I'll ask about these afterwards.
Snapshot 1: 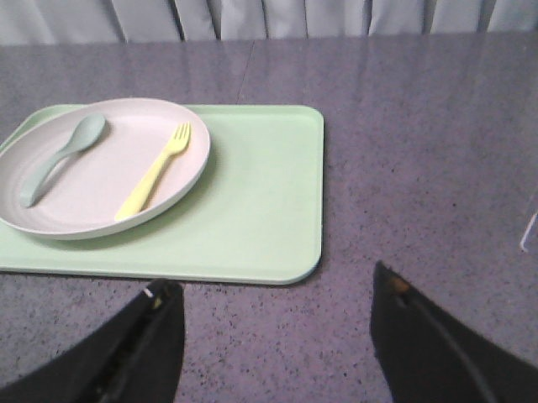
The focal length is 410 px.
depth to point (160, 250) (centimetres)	37.0
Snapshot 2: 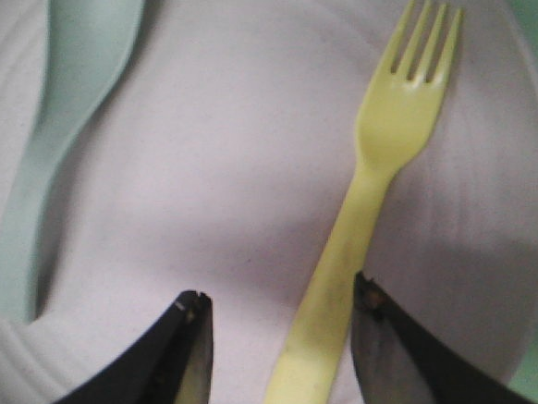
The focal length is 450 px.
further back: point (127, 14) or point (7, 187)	point (7, 187)
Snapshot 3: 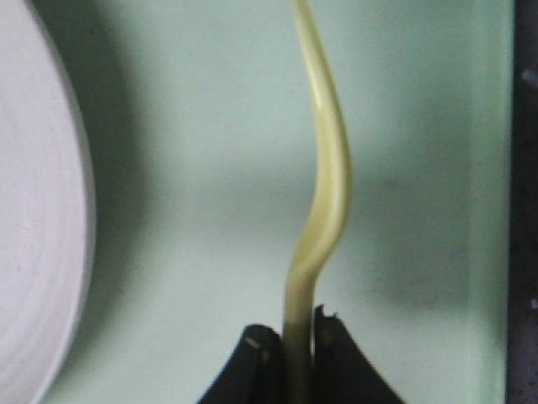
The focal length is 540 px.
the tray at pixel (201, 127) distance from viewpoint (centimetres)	17.9
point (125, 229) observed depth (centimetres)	19.0
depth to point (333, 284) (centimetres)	17.7
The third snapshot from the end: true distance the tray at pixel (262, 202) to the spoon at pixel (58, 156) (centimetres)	23.8
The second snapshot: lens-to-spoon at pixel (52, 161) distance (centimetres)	16.7
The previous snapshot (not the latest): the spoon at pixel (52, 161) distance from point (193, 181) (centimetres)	5.1
